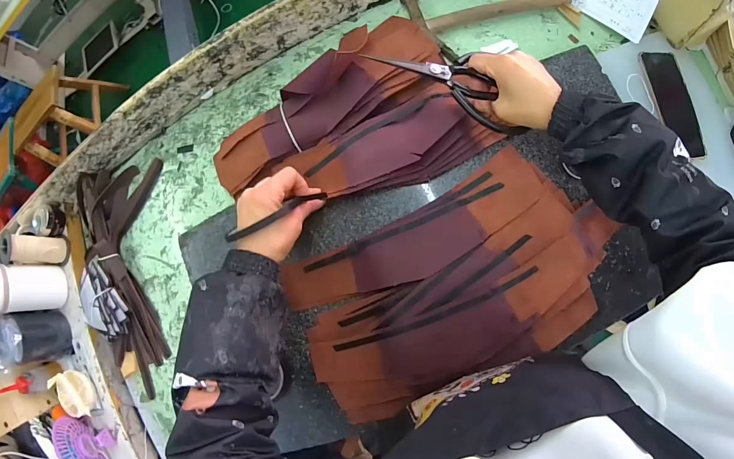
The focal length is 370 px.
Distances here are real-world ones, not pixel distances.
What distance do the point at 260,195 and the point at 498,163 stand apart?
267 mm

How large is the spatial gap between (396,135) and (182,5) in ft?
4.473

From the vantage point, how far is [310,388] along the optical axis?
429 mm

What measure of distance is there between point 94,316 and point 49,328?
0.117 meters

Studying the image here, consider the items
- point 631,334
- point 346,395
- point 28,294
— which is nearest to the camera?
point 631,334

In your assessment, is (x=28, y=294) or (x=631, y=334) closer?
(x=631, y=334)

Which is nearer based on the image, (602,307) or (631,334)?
(631,334)

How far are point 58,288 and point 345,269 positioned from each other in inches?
22.74

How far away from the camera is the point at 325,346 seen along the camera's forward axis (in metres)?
0.418

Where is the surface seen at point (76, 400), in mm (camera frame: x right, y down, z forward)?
(-500, 293, 443)

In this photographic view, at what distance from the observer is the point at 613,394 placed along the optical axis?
205 mm

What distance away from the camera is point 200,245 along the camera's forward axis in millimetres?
468

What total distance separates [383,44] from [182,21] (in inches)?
47.12

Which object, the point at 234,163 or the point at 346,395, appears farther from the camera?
the point at 234,163

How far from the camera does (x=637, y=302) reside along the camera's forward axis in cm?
36.7

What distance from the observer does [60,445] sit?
36.6 centimetres

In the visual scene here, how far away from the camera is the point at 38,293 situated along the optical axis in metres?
0.482

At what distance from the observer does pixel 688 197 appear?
0.746ft

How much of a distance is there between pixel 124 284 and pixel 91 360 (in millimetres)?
178

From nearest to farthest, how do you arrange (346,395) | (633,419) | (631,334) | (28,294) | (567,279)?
1. (633,419)
2. (631,334)
3. (567,279)
4. (346,395)
5. (28,294)

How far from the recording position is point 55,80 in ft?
3.259

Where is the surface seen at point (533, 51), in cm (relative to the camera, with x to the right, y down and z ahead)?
(23.3, -24.9, 44.0)

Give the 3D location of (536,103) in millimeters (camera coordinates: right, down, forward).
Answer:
(161, -120, 313)
